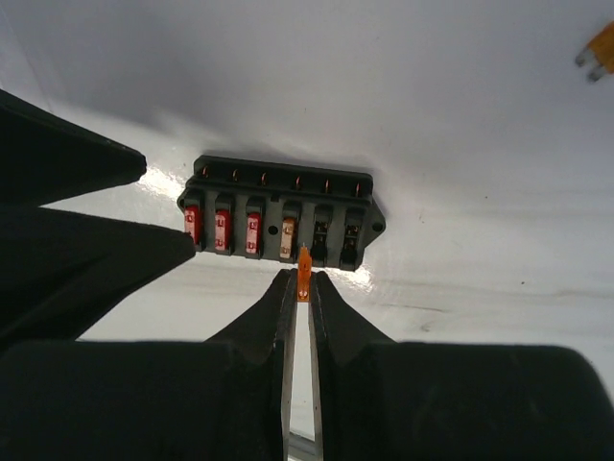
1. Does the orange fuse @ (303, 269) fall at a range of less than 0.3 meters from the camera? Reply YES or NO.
YES
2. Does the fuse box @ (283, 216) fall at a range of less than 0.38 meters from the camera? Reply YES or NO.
YES
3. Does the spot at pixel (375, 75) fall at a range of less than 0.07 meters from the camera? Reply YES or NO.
NO
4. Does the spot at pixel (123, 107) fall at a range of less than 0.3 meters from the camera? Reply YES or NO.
YES
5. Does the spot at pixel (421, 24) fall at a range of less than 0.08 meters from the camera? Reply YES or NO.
NO
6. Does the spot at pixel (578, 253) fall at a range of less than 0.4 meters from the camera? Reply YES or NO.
YES
